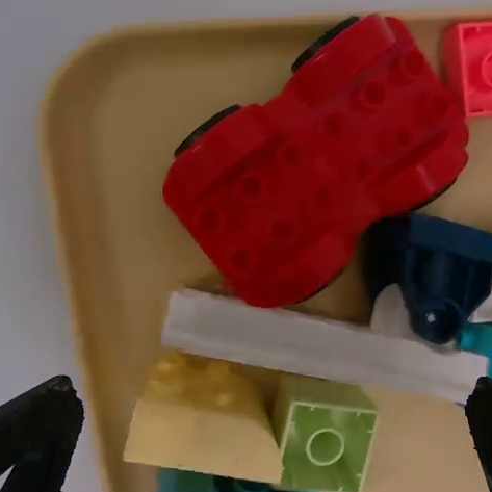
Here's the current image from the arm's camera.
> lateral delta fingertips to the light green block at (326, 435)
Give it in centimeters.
Right 1.9 cm.
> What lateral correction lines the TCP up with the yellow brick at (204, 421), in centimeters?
Left 2.0 cm.
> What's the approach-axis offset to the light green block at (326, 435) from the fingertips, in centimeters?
2.6 cm.
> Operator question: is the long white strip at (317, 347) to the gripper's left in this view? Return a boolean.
False
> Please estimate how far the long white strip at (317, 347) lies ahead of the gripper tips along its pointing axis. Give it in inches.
1.3 in.
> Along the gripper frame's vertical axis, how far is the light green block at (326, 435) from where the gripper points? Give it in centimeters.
Down 4.3 cm.
